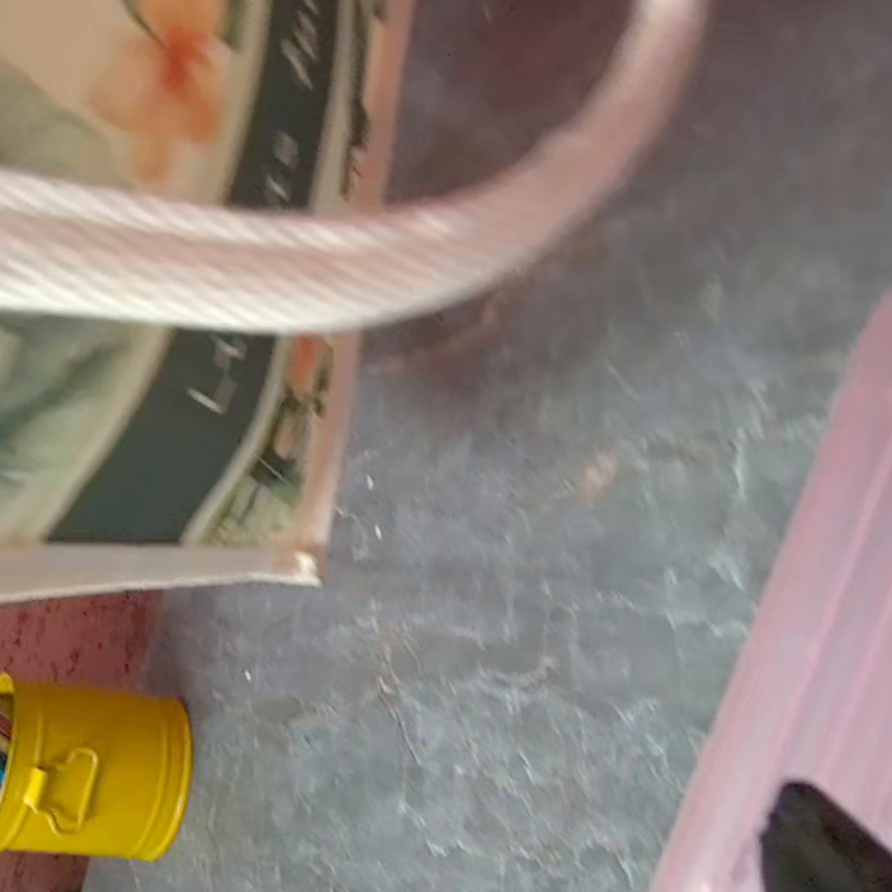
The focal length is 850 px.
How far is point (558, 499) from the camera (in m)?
0.364
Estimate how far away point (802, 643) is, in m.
0.251
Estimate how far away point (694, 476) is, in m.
0.313
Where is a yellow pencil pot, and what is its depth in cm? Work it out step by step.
Position in the image: (94, 792)
Edge pixels: (6, 764), (189, 786)
Size in the image = sqrt((189 - 6)^2 + (786 - 764)^2) = 184 px
Actual size ≈ 11.3 cm
Distance from the camera = focal length * actual size / size in the image = 850 * 11.3 / 184 = 52.2 cm
